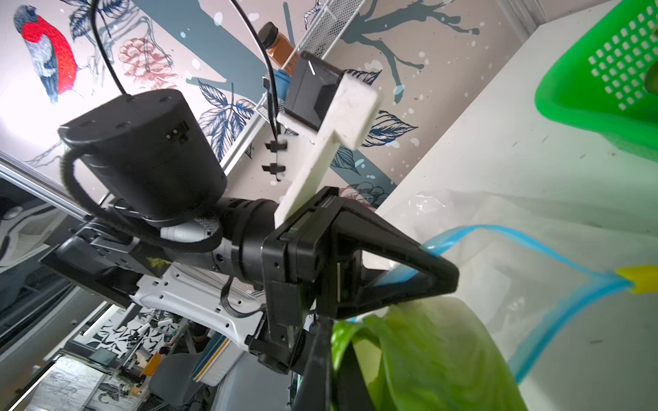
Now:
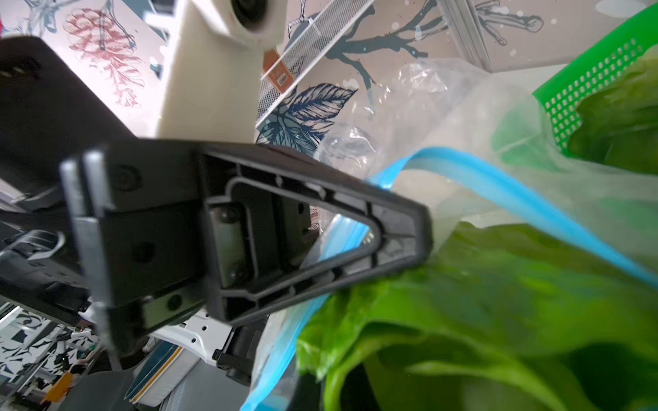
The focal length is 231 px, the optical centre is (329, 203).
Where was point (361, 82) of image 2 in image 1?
[384, 62]
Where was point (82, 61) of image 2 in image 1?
[134, 84]
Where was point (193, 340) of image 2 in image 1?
[227, 325]
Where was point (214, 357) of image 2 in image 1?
[246, 342]
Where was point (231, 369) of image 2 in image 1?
[262, 354]
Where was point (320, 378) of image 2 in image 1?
moved
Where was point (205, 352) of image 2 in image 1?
[238, 337]
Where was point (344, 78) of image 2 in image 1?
[365, 61]
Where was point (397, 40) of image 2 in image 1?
[422, 9]
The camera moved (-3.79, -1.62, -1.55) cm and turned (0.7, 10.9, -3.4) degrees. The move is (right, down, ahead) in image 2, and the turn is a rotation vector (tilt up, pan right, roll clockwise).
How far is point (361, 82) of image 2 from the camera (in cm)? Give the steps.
Match in image 1: (384, 62)
Lens distortion: small, but non-square pixels can throw off triangulation
Depth ≈ 60.1 cm
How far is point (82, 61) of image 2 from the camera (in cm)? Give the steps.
Match in image 1: (134, 84)
Lens distortion: small, but non-square pixels can throw off triangulation
Depth ≈ 46.7 cm
